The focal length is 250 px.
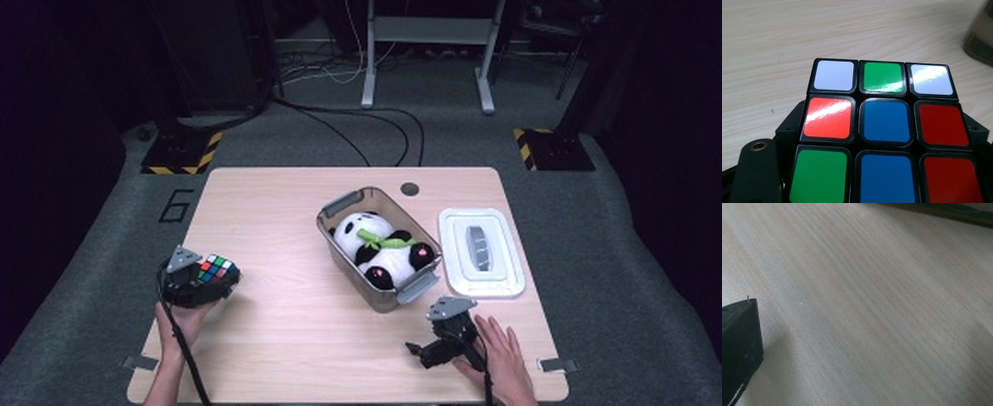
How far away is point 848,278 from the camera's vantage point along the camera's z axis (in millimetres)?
112

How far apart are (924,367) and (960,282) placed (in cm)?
4.2

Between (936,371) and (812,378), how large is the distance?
0.154 feet

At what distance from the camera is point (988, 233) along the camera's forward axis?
0.398 feet

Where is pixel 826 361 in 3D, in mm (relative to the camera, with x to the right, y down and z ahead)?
(-12, 22, 98)

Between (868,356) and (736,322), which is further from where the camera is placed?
(868,356)

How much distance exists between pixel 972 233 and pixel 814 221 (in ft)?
0.260

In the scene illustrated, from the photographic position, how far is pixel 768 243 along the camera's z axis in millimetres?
120

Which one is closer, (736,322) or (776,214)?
(736,322)

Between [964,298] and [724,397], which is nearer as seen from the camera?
[724,397]

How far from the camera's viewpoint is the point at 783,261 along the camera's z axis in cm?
11.6

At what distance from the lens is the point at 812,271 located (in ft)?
0.373

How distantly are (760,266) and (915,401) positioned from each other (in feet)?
0.284

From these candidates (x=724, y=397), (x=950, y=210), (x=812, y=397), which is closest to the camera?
(x=724, y=397)

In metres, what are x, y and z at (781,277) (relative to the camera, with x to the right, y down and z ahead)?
(-0.034, -0.012, 0.112)

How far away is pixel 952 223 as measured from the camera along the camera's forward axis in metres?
0.124

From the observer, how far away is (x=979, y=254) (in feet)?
0.382

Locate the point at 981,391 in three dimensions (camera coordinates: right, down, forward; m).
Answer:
(0.045, 0.032, 0.093)

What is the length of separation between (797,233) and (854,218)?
29 millimetres

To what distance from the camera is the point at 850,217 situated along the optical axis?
12.6cm

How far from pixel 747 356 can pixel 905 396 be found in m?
0.056

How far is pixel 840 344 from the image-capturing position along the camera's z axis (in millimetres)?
101

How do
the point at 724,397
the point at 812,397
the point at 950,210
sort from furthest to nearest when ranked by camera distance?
the point at 950,210, the point at 812,397, the point at 724,397
